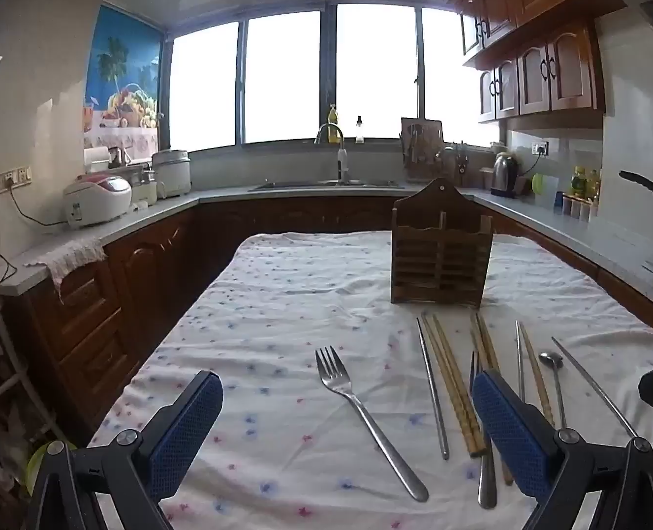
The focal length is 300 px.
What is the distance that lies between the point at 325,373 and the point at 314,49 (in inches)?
90.05

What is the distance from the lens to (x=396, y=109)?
1929 mm

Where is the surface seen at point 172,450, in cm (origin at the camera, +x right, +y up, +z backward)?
(-4.4, -5.0, -6.4)

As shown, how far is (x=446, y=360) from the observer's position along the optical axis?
1.008 feet

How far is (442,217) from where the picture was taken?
0.393 metres

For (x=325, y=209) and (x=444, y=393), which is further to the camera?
(x=325, y=209)

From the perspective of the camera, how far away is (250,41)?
5.943 ft

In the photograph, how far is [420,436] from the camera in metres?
0.215

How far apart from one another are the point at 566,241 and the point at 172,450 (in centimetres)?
92.9

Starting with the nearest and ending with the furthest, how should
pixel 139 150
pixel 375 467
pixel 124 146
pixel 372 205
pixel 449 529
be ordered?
pixel 449 529
pixel 375 467
pixel 372 205
pixel 124 146
pixel 139 150

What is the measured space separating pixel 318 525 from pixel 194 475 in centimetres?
10.3

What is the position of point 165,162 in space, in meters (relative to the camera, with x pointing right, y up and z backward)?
(-0.997, 0.642, -1.607)

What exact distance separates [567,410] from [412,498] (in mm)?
186

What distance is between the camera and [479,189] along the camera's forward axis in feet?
5.520

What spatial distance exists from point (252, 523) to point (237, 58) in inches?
99.70

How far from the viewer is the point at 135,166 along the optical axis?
1.454 metres

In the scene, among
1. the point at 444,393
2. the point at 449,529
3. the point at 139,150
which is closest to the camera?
the point at 449,529

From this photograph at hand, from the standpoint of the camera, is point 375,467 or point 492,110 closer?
point 375,467

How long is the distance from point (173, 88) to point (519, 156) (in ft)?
8.825

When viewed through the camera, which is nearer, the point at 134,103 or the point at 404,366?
the point at 404,366

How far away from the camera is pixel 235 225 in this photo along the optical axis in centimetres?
153.1

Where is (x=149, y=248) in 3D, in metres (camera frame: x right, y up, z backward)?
(-0.733, 0.081, -1.099)

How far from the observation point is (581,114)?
0.799 metres
